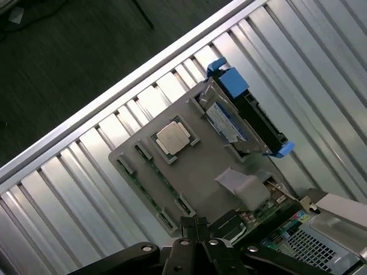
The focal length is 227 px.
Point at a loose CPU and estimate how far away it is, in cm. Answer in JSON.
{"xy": [172, 138], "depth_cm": 35.8}
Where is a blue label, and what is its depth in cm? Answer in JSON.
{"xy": [232, 121], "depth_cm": 26.1}
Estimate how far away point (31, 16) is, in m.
1.240
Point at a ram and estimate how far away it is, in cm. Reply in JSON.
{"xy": [143, 189], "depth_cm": 35.7}
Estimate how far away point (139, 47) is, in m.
1.245
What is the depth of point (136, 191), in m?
0.370
